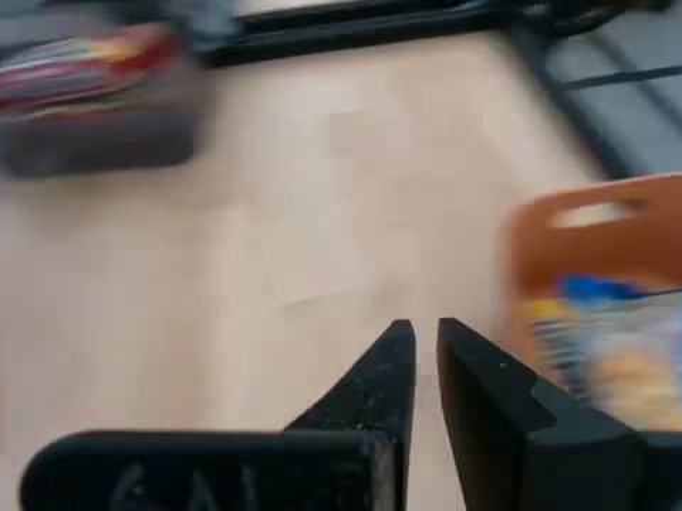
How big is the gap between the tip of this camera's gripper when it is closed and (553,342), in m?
0.135

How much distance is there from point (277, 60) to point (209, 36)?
0.228 feet

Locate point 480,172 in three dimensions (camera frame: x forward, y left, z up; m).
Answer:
(0.356, -0.112, 0.066)

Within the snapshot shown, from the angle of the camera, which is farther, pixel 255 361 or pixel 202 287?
pixel 202 287

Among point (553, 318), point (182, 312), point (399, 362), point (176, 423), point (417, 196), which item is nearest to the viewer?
point (399, 362)

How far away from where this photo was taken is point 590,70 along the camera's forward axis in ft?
5.866

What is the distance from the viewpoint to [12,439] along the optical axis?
262mm

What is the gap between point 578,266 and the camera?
0.258 m

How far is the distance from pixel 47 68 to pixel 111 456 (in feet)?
1.309

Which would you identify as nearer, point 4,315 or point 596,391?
point 596,391

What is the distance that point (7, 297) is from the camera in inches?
12.76

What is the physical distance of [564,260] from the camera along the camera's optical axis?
253 millimetres

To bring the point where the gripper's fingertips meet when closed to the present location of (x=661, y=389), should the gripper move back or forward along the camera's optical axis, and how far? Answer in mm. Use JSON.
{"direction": "forward", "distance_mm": 71}

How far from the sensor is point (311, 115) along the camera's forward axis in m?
0.421

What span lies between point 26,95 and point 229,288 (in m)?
0.213

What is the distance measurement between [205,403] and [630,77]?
2.103 m

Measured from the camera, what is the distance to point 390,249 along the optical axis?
0.318 m

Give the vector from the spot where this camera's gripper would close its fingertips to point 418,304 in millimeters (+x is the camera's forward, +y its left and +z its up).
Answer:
(180, -30, -12)

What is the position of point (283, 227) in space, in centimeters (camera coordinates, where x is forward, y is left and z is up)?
(33.9, 4.1, 2.0)

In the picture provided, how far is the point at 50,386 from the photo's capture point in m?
0.279

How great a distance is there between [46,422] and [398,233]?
23.9 cm

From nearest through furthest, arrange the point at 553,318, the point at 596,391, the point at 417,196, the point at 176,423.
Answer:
the point at 596,391, the point at 553,318, the point at 176,423, the point at 417,196

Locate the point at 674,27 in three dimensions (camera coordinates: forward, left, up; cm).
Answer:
(193.0, -149.9, 102.7)

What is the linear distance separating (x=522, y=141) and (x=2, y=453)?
407 millimetres

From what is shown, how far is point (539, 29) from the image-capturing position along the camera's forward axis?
0.456 m

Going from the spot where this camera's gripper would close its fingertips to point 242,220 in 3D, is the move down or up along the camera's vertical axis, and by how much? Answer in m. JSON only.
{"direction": "up", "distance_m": 0.045}
